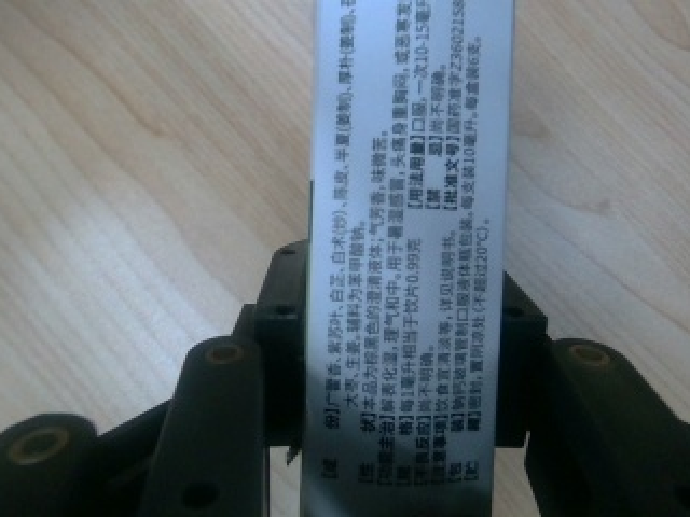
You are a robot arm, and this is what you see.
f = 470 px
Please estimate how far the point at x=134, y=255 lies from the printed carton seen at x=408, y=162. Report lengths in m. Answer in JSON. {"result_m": 0.117}
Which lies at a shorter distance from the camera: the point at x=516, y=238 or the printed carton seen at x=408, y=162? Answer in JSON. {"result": "printed carton seen at x=408, y=162"}
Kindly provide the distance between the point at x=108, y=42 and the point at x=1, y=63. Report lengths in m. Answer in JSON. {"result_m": 0.036}
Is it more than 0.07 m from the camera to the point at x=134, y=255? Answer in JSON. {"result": true}
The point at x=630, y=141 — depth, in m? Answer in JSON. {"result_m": 0.163}
